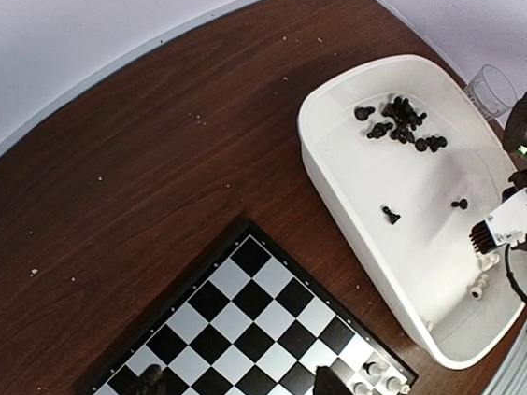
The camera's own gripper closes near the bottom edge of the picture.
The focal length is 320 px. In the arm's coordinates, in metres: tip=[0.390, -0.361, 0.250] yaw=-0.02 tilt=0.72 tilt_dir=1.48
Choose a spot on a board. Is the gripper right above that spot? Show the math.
Board: pixel (251, 337)
Where the gripper would land: (225, 335)
Gap right in the picture ≈ 0.027 m
Gap up in the picture ≈ -0.002 m
Picture right, in the arm's axes = (cos(yaw), sin(yaw)) = (cos(-0.02), sin(-0.02)) = (1.000, -0.020)
Picture up, in the arm's axes = (-sin(yaw), cos(yaw)) = (0.020, 1.000)
Move = gap right × picture right + gap up × picture up = 0.027 × (1.000, -0.020) + (-0.002) × (0.020, 1.000) = (0.027, -0.003) m
Target = tip + move = (0.390, -0.361) + (0.027, -0.003) = (0.417, -0.364) m
Distance to move = √(0.027² + (-0.003)²) = 0.027 m
Lined up (within 0.02 m)? 0.027 ≥ 0.02, so no
